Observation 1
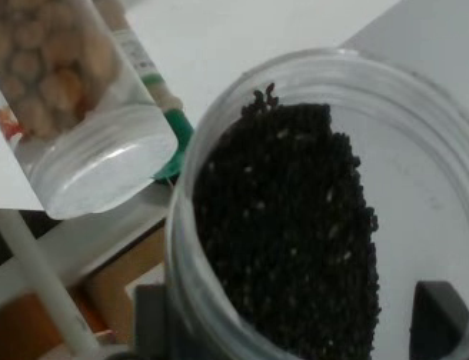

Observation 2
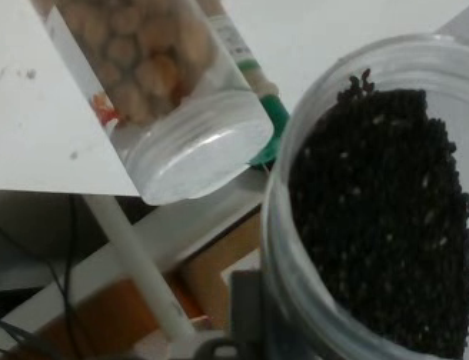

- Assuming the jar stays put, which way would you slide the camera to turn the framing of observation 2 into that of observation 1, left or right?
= right
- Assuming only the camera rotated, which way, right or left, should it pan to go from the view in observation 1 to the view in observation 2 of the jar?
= left
